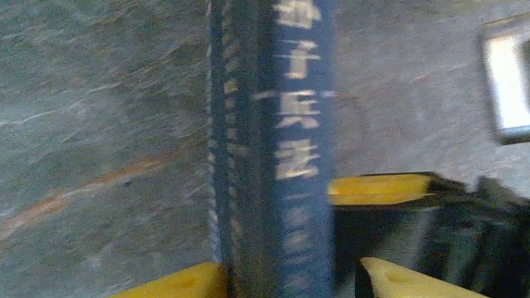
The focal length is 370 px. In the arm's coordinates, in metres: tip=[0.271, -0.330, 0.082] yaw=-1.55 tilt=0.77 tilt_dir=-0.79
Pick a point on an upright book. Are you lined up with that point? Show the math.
Upright book: at (295, 134)
Where the gripper would land if lowered vertically: (202, 236)
Error right in the image ≈ -0.019 m, ignoring height (the point only appears right of the landing spot because of the viewpoint)
Error up in the image ≈ 0.034 m
Image right, in the arm's axes = (cos(yaw), sin(yaw)) = (cos(-1.55), sin(-1.55)) = (0.021, -1.000)
Image up, in the arm's axes = (-sin(yaw), cos(yaw)) = (1.000, 0.021)
Move = error right × image right + error up × image up = -0.019 × (0.021, -1.000) + 0.034 × (1.000, 0.021) = (0.034, 0.020) m
Goal = tip + move = (0.271, -0.330) + (0.034, 0.020) = (0.305, -0.310) m
Distance to move = √(0.034² + 0.020²) = 0.039 m
Lined up (within 0.02 m)? 0.039 ≥ 0.02, so no
